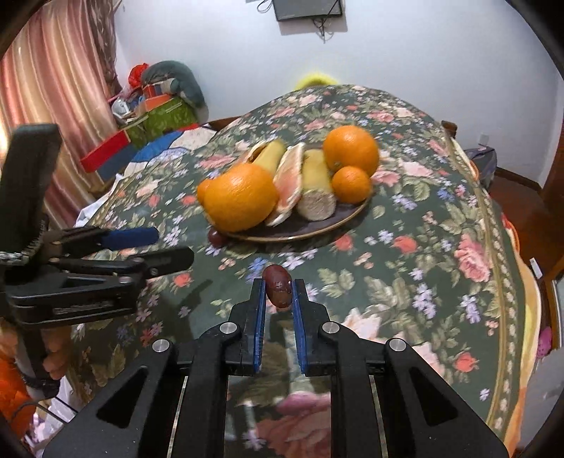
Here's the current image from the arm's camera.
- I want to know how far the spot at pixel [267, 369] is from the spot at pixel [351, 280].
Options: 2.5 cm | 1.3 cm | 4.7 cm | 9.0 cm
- 9.0 cm
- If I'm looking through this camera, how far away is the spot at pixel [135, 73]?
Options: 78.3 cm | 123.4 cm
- 123.4 cm
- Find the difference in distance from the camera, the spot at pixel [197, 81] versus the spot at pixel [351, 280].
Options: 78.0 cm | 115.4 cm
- 115.4 cm
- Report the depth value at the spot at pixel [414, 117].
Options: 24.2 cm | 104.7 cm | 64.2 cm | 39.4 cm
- 39.4 cm
